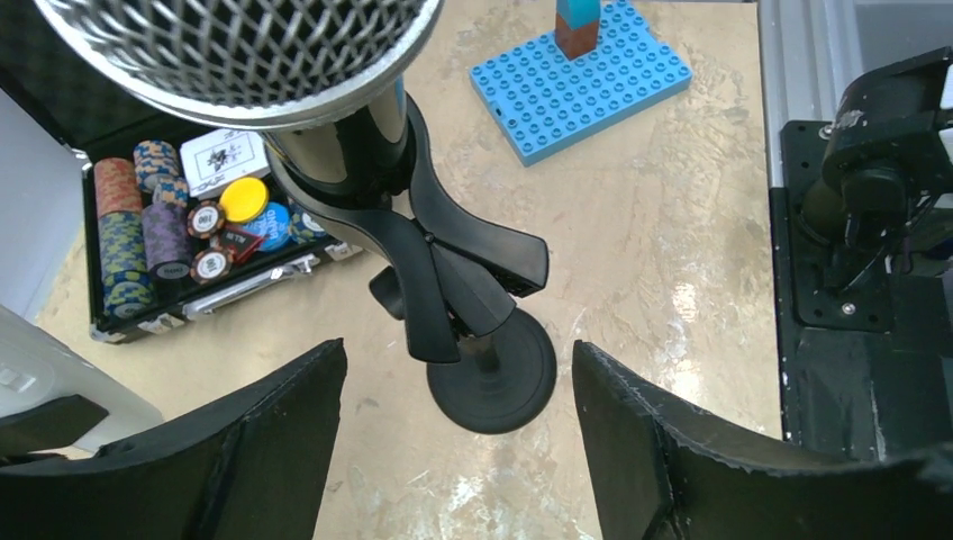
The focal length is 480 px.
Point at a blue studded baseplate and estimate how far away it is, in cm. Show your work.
Position in the image: (557, 98)
Endpoints: (496, 119), (656, 40)
Apparent size = √((656 − 496)² + (119 − 40)²) = 178 px
Real size ≈ 18.8 cm
Depth = focal length × real size / apparent size = 480 × 18.8 / 178 = 50.7 cm
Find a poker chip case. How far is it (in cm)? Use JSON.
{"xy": [90, 115], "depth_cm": 48.9}
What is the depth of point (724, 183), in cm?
45.1
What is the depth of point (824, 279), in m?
0.395
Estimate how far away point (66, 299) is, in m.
0.490
